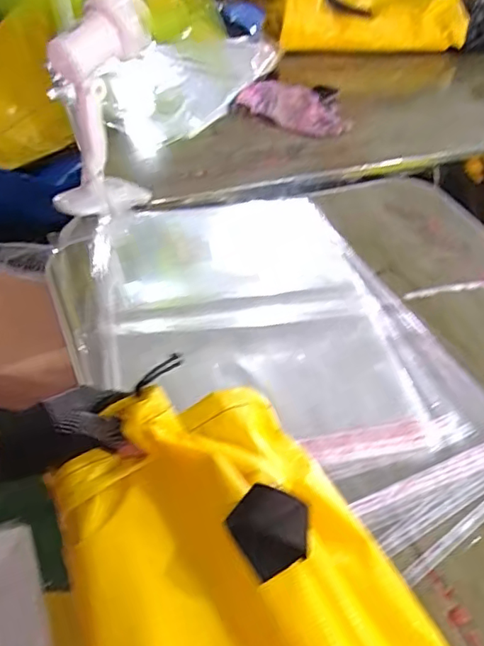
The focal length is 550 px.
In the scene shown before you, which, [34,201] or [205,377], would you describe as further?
[34,201]

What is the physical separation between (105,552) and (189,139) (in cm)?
77.3

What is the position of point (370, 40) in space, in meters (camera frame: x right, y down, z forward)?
(0.272, -0.596, 1.199)

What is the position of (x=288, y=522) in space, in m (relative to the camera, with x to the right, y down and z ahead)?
(0.030, 0.129, 0.352)

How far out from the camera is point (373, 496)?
490mm

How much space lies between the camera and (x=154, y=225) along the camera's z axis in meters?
0.774

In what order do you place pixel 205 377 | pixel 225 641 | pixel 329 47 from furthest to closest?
pixel 329 47, pixel 205 377, pixel 225 641

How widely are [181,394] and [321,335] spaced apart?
17.1 centimetres

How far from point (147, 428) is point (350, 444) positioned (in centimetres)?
20.9

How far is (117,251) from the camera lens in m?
0.687

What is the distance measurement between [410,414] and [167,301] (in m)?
0.314

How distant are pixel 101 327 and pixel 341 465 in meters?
0.305

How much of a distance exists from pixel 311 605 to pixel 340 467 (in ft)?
0.561

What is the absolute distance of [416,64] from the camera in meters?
1.262

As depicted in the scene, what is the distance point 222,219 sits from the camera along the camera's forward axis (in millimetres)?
807

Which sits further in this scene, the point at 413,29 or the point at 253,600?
the point at 413,29

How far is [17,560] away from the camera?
86.8 cm

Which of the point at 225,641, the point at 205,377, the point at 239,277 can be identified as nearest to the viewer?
the point at 225,641

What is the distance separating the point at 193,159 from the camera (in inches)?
37.02

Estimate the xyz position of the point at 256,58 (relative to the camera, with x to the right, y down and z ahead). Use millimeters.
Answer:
(32, -550, 1190)

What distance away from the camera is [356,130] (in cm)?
99.9

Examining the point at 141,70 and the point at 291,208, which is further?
the point at 141,70

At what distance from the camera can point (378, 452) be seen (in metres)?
0.521
